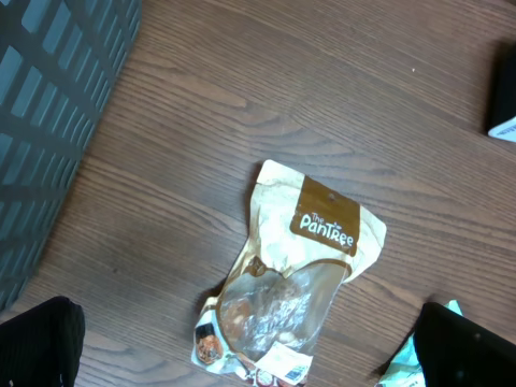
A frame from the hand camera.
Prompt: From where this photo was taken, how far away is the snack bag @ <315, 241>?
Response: The depth is 0.333 metres.

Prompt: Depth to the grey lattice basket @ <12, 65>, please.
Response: About 0.162 metres.

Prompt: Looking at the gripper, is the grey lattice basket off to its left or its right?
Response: Left!

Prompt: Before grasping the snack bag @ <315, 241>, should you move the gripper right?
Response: Yep

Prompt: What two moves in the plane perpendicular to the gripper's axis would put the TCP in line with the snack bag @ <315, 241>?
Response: It's 0.066 metres right and 0.114 metres down in the gripper's frame.

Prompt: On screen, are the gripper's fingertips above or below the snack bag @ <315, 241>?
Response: The gripper's fingertips appear below the snack bag @ <315, 241> in the image.

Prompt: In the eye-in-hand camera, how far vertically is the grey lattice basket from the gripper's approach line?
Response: Offset is 0.056 metres up.

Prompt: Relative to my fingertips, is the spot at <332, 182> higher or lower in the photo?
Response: The spot at <332, 182> is higher in the photo.

